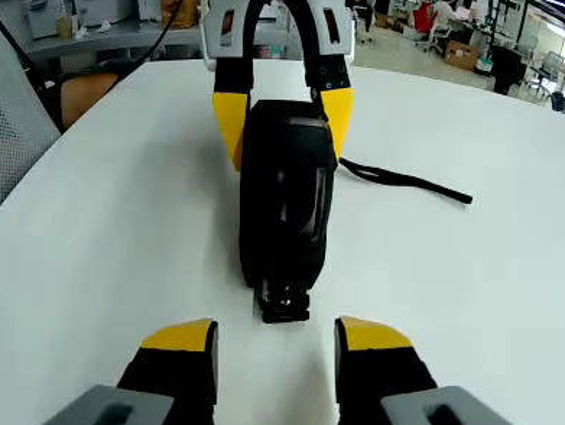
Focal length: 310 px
Report the depth value at the tape measure @ (288, 182). Use cm. Number only.
13
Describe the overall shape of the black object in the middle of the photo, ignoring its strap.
Long, with rounded edges
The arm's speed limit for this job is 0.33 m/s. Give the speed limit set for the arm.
0.33 m/s
From where this photo was taken, how far away is the point at (413, 57) (cm)? Number only.
365
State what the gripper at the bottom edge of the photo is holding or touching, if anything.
It isn't holding or touching anything; its two fingers are apart and empty.
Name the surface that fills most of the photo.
A white tabletop
